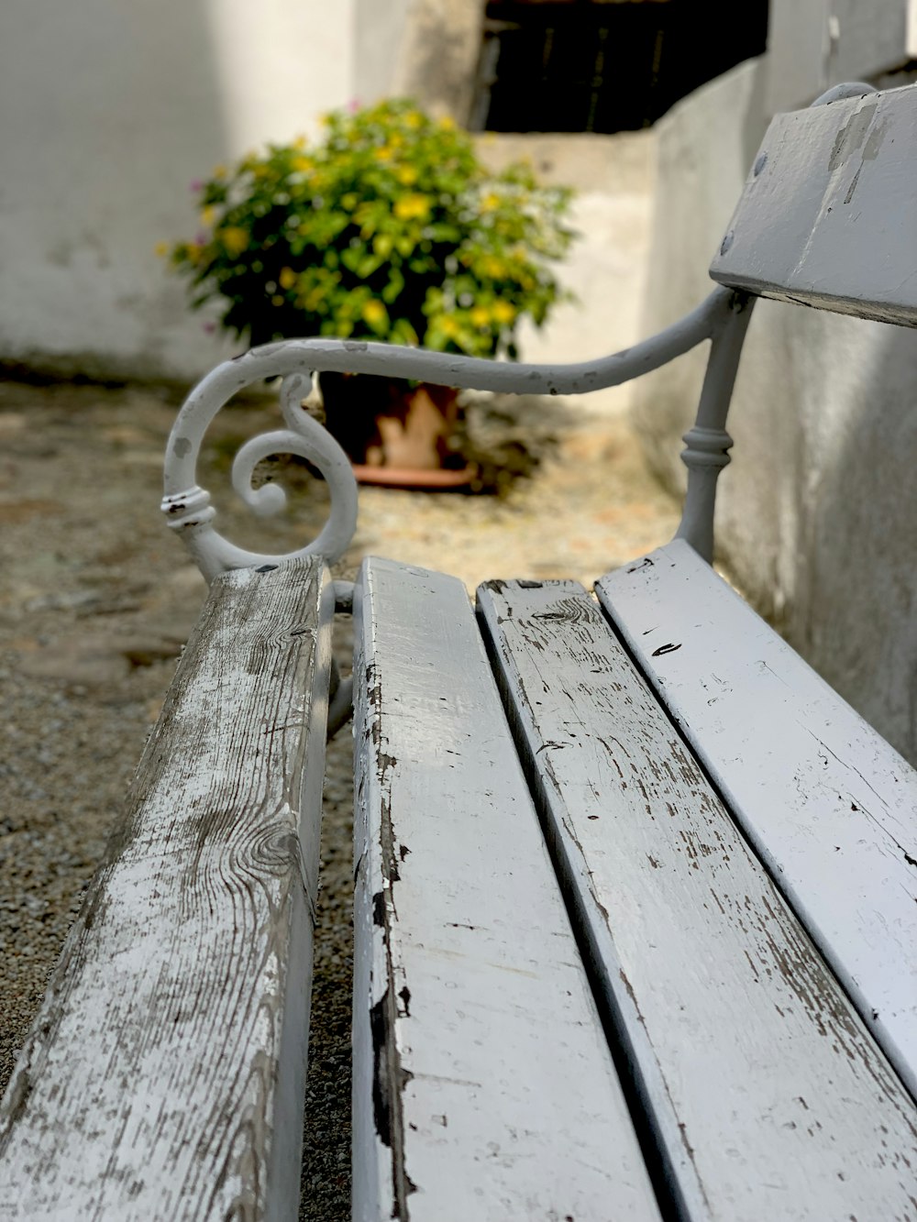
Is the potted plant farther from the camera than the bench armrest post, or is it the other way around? the potted plant
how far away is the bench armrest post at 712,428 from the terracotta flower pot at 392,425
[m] 1.33 m
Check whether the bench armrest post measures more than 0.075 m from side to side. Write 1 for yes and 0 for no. 0
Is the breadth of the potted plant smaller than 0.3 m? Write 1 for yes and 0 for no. 0
